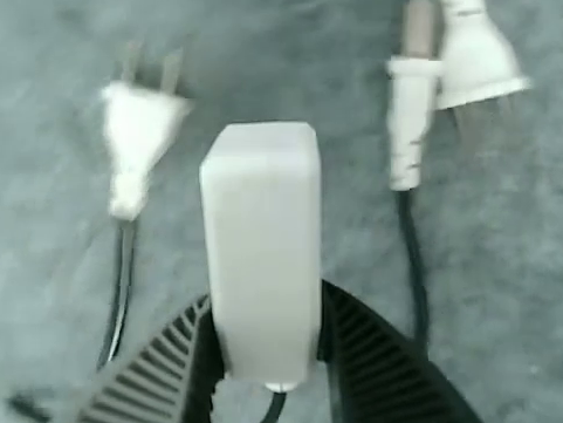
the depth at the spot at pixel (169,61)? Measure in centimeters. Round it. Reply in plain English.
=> The spot at pixel (169,61) lies at roughly 17 centimeters from the camera.
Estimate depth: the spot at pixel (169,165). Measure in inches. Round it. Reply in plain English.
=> The distance between the lens and the spot at pixel (169,165) is 7 inches.
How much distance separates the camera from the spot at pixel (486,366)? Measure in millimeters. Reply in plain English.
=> The distance between the lens and the spot at pixel (486,366) is 170 millimeters.
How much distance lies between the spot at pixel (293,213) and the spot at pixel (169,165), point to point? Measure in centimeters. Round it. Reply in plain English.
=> The vector from the spot at pixel (293,213) to the spot at pixel (169,165) has a length of 8 centimeters.
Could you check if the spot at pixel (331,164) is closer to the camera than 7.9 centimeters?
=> no
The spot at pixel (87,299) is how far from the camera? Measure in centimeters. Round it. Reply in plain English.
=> From the lens, the spot at pixel (87,299) is about 18 centimeters away.
